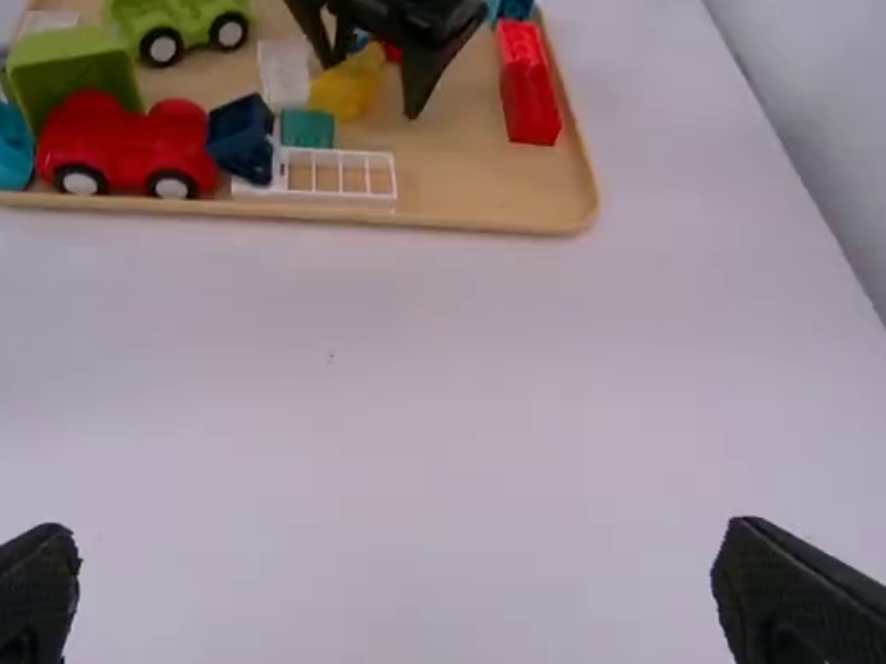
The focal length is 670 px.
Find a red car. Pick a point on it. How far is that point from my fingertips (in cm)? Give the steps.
Where the fingertips would meet: pixel (402, 559), depth ≈ 9.5 cm
Red car: pixel (97, 148), depth ≈ 35.6 cm
Ahead = object depth − fingertip depth = 35.6 − 9.5 = 26.1 cm
Right of the fingertips ≈ -16.1 cm
Down from the fingertips ≈ -12.4 cm
Straight-line distance = √(ahead² + right² + down²) = √(26.1² + (-16.1)² + (-12.4)²) = 33.1 cm
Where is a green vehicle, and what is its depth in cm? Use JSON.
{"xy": [203, 9], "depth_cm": 45.3}
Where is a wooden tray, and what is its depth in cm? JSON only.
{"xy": [466, 179], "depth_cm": 43.2}
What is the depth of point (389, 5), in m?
0.337
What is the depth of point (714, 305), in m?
0.406
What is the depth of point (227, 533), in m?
0.289
